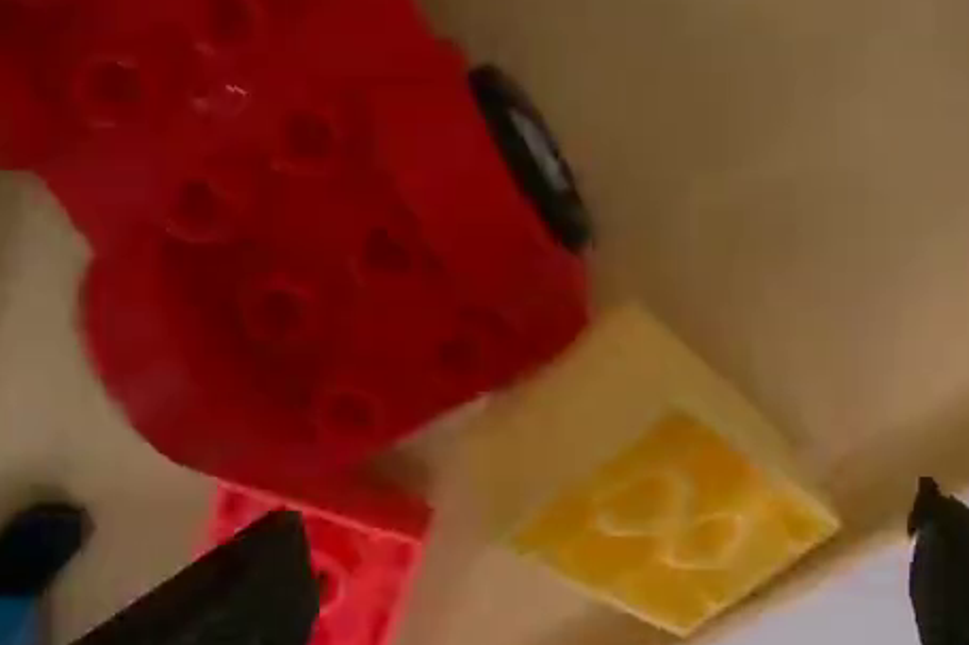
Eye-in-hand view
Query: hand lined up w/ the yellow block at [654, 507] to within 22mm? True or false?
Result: true
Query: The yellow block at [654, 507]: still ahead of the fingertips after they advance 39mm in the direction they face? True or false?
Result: false
